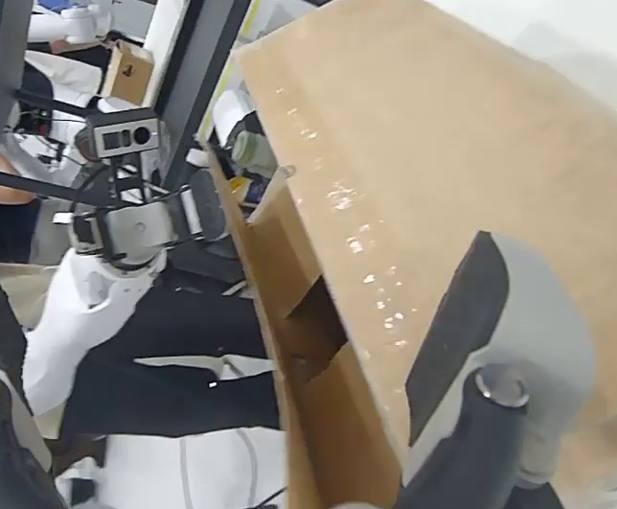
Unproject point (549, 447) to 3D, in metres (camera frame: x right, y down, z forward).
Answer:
(0.039, 0.032, 0.082)

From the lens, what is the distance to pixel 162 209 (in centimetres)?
40.1

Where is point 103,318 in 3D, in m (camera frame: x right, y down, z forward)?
(-0.254, 0.089, 0.548)

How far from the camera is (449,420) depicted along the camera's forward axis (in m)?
0.08

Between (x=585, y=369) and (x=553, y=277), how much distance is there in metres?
0.02

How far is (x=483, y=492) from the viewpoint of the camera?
68mm

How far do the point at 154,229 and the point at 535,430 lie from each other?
14.36 inches

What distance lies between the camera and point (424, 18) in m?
0.28

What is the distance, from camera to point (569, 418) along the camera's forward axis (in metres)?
0.08

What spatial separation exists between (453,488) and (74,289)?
0.54m

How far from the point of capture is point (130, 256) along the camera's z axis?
404mm

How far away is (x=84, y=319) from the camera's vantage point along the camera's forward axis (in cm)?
53.7

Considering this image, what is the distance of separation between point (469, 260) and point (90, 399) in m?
0.89

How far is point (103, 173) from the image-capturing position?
1.428 ft

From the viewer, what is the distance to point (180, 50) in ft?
2.85

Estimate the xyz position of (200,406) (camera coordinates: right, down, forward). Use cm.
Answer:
(-22.8, 32.8, 95.6)
